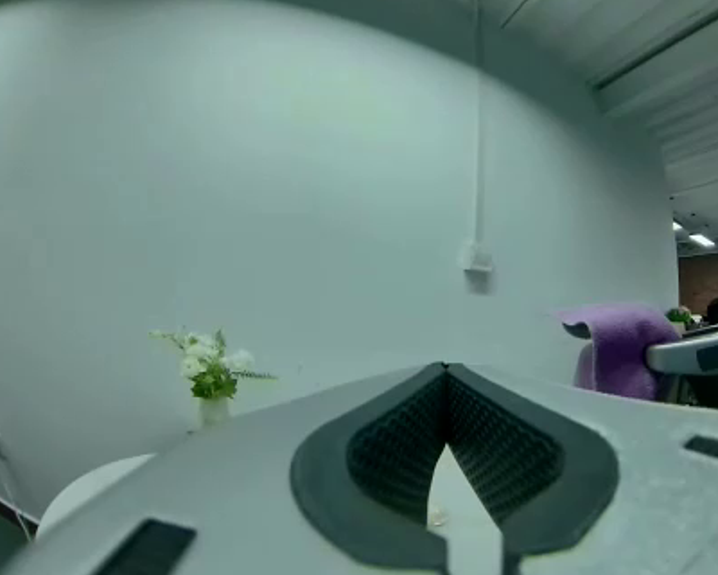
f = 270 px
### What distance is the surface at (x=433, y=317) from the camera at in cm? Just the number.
83.1

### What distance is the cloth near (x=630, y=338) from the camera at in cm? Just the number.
16.1

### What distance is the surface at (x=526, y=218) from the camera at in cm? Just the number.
88.9

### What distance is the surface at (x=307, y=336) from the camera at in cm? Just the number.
77.7

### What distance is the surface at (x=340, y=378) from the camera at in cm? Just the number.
79.2

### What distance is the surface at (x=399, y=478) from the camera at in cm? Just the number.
8.5

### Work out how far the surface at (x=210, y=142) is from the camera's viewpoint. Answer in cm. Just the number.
71.9

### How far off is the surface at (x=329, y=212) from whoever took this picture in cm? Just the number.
77.8

